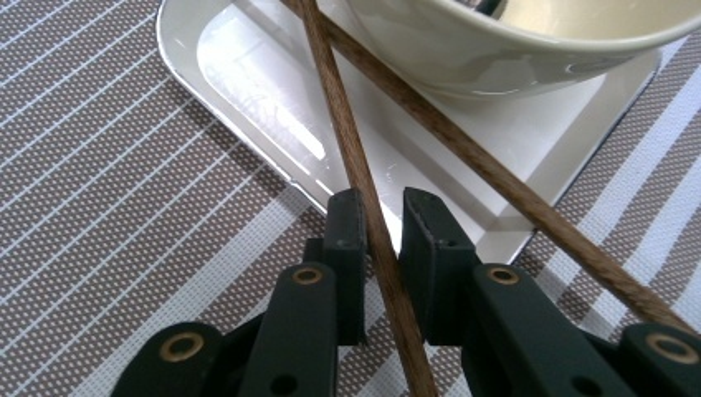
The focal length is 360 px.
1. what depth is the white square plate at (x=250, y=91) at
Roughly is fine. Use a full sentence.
The distance from the camera to the white square plate at (x=250, y=91) is 14cm.
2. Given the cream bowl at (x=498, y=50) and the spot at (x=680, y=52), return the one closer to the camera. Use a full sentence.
Of the cream bowl at (x=498, y=50) and the spot at (x=680, y=52), the one in front from the camera's view is the cream bowl at (x=498, y=50).
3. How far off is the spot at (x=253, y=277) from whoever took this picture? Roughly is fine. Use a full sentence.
Along the camera's viewing axis, the spot at (x=253, y=277) is 13cm out.
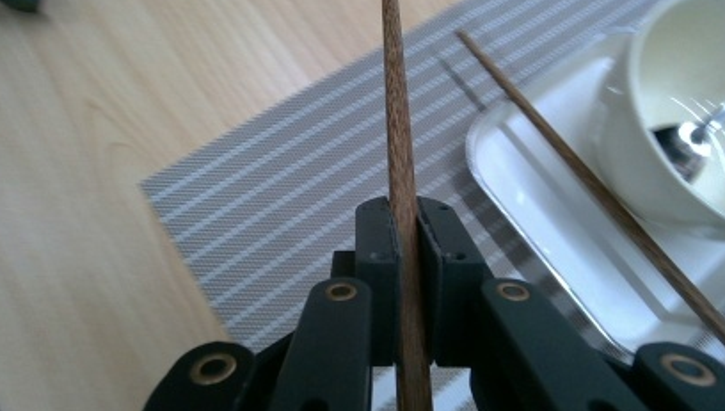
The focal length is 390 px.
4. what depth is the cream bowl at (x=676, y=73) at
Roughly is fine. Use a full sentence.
The distance from the camera to the cream bowl at (x=676, y=73) is 21cm.
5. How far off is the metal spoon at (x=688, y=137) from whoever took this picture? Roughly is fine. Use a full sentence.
Along the camera's viewing axis, the metal spoon at (x=688, y=137) is 20cm out.
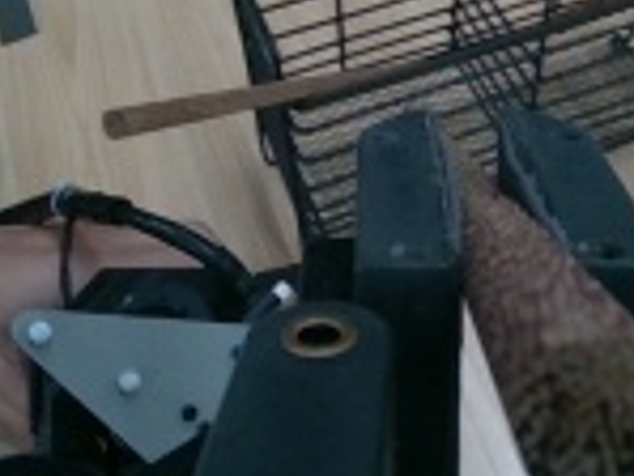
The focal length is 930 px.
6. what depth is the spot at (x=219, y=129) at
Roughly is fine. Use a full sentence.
The distance from the camera to the spot at (x=219, y=129) is 47cm.
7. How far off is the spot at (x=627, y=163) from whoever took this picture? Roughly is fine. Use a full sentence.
Along the camera's viewing axis, the spot at (x=627, y=163) is 43cm out.
